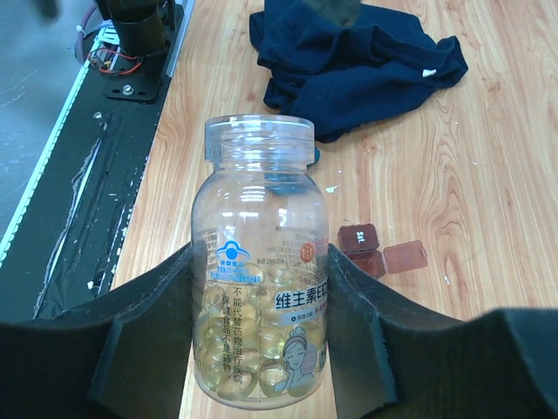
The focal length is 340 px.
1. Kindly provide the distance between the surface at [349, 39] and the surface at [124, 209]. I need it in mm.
I'd say 332 millimeters.
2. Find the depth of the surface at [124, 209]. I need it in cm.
It's 38.3 centimeters away.
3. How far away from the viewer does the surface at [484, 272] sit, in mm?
The depth is 365 millimeters.
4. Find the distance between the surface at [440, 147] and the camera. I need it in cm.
The surface at [440, 147] sits about 43.7 centimeters away.
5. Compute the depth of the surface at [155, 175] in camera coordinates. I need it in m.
Somewhere near 0.403 meters.
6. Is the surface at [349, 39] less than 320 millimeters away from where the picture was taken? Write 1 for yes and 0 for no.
0
